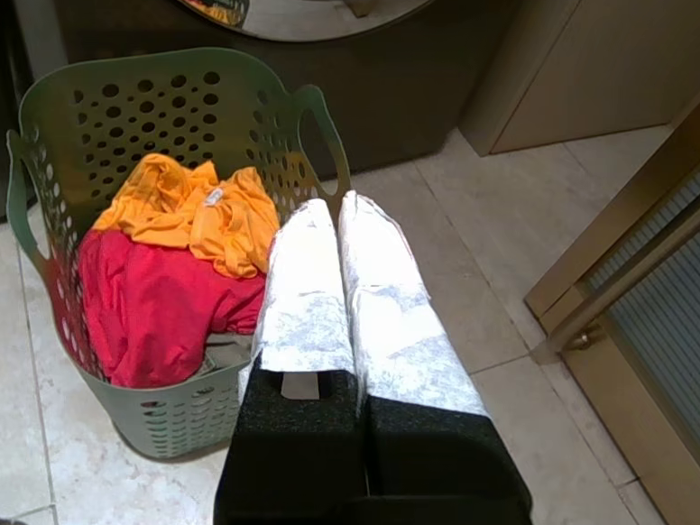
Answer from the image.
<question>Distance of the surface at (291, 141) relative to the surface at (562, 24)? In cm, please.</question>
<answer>49.2</answer>
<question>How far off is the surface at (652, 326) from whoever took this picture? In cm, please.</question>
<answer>76.7</answer>
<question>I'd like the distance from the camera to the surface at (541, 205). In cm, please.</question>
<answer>107.8</answer>
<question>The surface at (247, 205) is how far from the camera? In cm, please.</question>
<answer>70.2</answer>
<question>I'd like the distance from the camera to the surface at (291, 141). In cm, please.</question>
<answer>64.0</answer>
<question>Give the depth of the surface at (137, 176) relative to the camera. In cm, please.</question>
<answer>71.7</answer>
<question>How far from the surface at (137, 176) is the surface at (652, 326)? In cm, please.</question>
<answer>67.3</answer>
